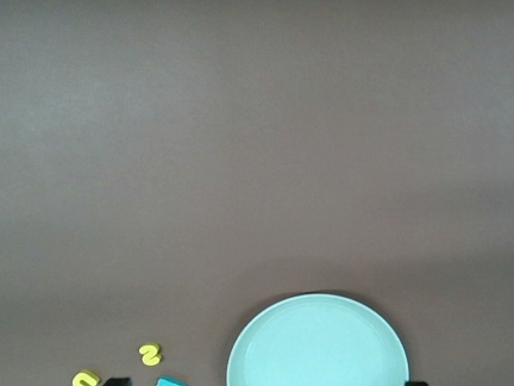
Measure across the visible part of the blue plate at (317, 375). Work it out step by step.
Physical size ≈ 19.6 cm
Edges: (227, 377), (407, 377)
Apparent size = 407 - 227 = 180 px
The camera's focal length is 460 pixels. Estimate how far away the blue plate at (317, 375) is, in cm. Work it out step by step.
Depth = focal length · physical size / apparent size = 460 · 19.6 / 180 = 50.1 cm
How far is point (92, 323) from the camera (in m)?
0.513
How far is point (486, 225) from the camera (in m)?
0.492
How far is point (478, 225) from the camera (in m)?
0.492
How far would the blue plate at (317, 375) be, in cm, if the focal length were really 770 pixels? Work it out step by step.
Depth = focal length · physical size / apparent size = 770 · 19.6 / 180 = 83.8 cm
